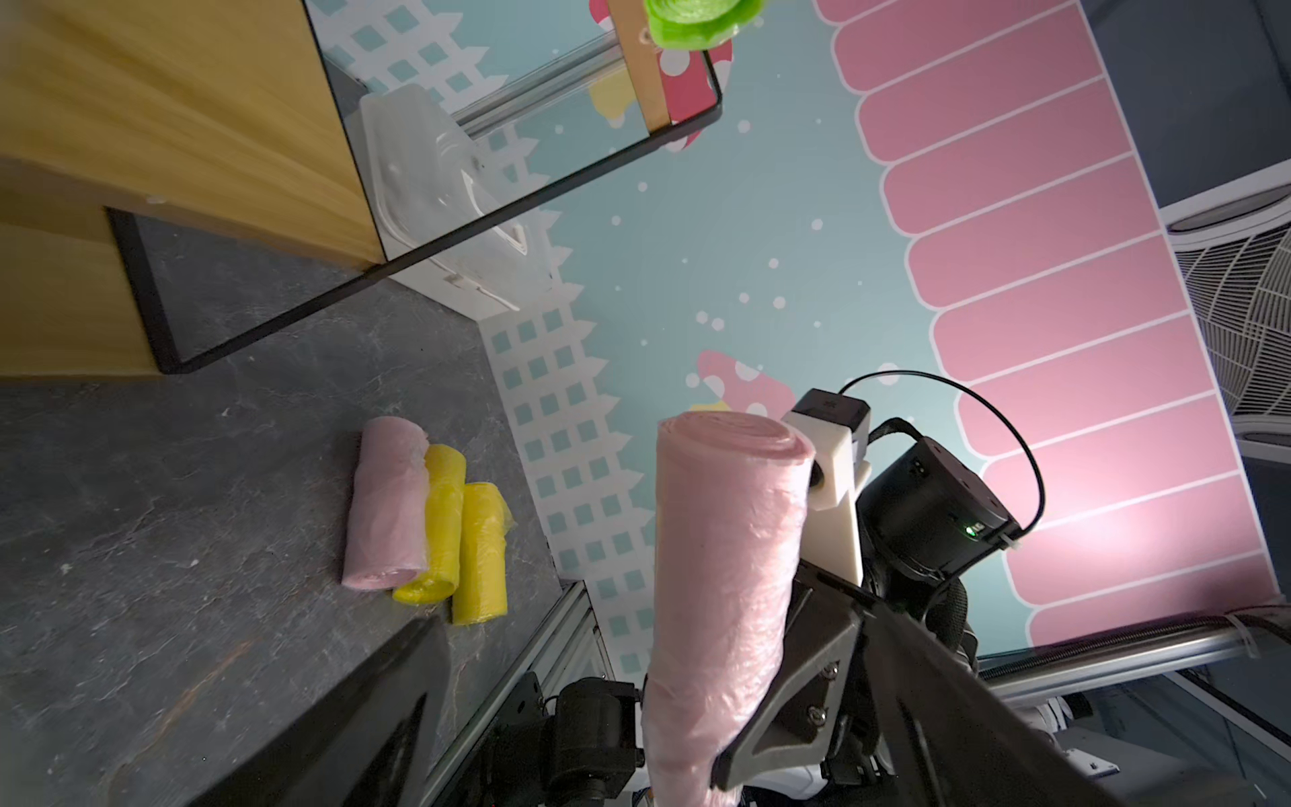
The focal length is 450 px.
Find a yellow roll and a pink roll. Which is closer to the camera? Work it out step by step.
Yellow roll: at (432, 586), depth ≈ 38.8 cm
Pink roll: at (733, 472), depth ≈ 13.6 cm
Compare the depths: 13.6 < 38.8
Closer: pink roll
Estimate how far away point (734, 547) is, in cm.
14.0
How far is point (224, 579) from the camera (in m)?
0.27
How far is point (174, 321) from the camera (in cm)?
28.9
